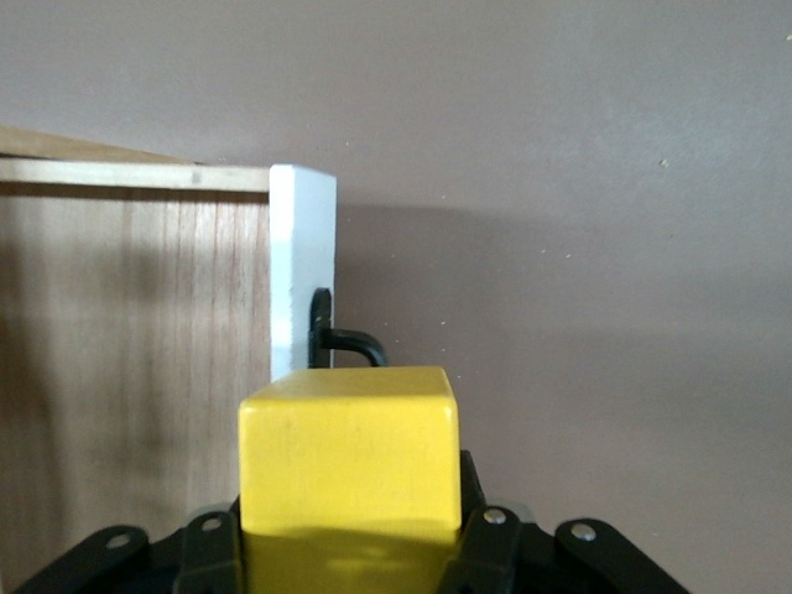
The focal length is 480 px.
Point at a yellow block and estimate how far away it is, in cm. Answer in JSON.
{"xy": [350, 451], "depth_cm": 10.6}
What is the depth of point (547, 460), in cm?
38.1
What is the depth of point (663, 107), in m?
0.326
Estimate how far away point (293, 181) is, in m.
0.177
